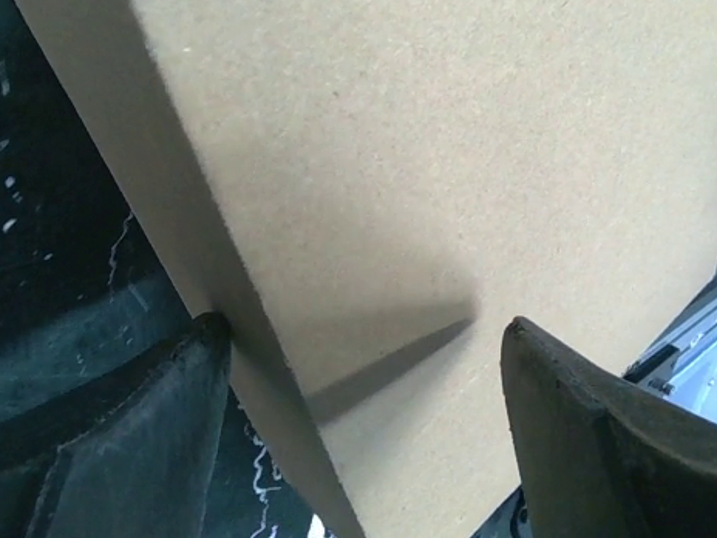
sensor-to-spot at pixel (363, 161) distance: 4.2 inches
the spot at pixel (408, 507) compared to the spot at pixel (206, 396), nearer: the spot at pixel (206, 396)
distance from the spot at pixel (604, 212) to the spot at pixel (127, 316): 4.9 inches
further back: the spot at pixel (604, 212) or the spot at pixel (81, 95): the spot at pixel (604, 212)
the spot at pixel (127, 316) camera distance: 6.5 inches
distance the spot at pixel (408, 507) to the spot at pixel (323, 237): 3.9 inches
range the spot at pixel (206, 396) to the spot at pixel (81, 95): 2.3 inches
